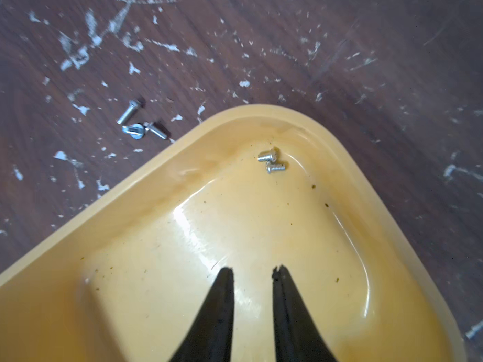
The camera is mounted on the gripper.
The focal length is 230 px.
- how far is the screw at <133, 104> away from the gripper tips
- Roughly 15.5 centimeters.
